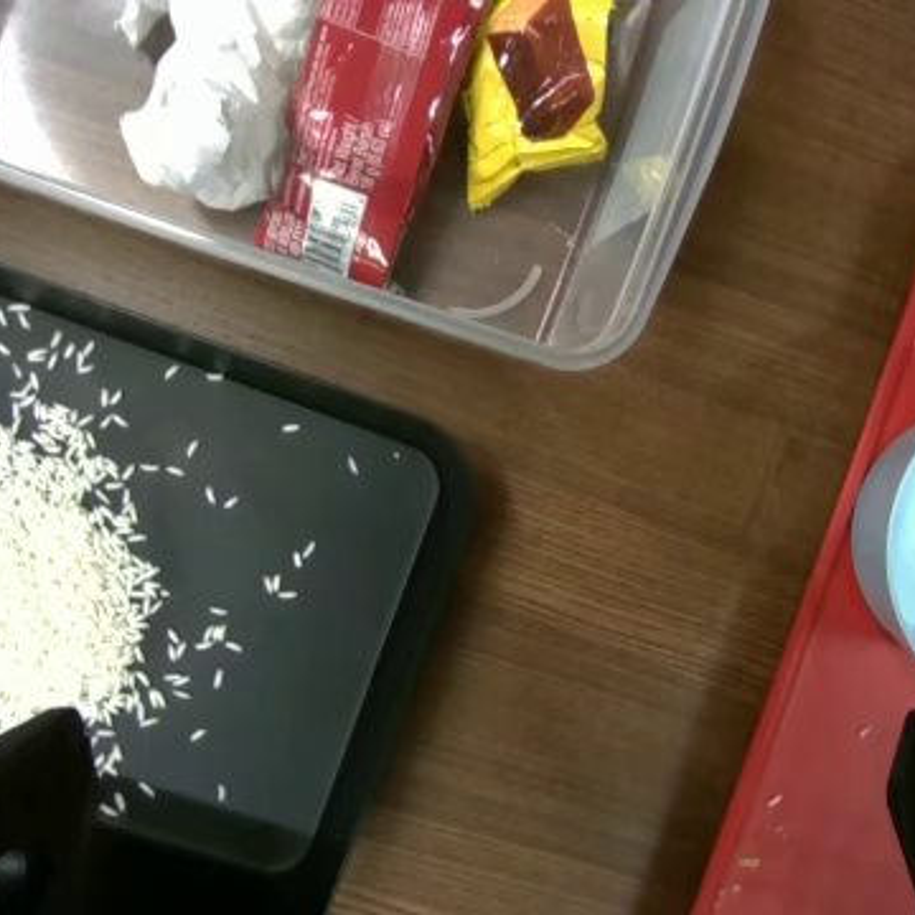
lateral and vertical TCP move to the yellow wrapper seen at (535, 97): Right: 11 mm, up: 60 mm.
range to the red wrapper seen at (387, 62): 250 mm.
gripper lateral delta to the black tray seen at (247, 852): Left: 91 mm.
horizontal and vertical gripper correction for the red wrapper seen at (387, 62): Left: 34 mm, up: 71 mm.
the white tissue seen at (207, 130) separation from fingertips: 211 mm.
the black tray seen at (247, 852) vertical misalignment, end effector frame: Down: 186 mm.
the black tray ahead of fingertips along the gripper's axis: 133 mm.
